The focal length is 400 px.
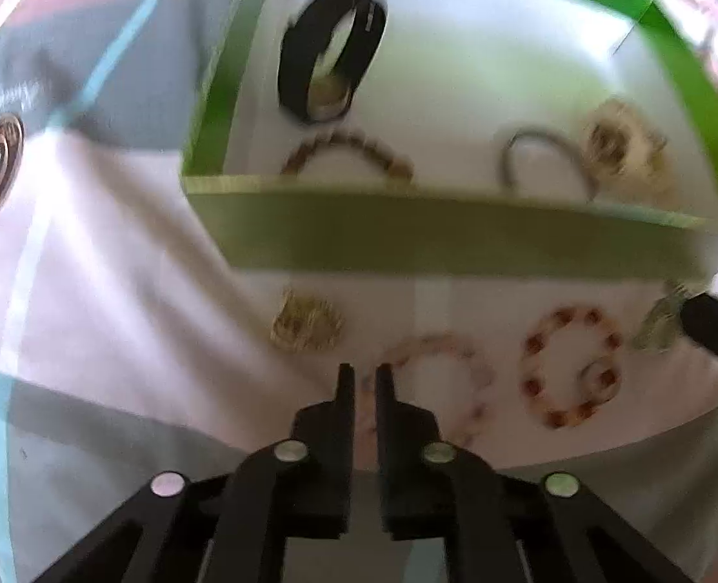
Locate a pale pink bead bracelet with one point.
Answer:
[446, 380]

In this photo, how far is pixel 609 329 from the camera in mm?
170

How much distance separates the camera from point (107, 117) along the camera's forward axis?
17.6 centimetres

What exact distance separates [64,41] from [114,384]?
0.260 meters

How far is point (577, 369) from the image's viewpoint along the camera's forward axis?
163mm

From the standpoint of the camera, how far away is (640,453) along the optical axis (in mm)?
154

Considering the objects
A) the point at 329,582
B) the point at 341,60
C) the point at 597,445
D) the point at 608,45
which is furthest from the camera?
the point at 608,45

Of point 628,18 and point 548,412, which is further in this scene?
point 628,18

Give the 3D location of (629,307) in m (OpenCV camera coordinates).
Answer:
(0.143, 0.010, 0.174)

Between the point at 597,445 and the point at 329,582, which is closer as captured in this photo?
the point at 329,582

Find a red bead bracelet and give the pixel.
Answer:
[569, 373]

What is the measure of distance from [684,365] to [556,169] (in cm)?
13.9

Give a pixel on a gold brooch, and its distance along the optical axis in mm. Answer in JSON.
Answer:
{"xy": [305, 319], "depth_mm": 152}

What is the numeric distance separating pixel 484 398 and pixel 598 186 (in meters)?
0.136

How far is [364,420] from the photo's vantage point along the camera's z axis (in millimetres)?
150

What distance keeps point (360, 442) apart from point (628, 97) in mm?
296

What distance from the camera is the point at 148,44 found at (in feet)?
0.630

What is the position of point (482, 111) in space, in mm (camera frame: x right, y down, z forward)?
(68, -99, 196)

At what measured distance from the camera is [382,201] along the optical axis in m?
0.102

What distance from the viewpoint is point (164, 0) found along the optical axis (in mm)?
205
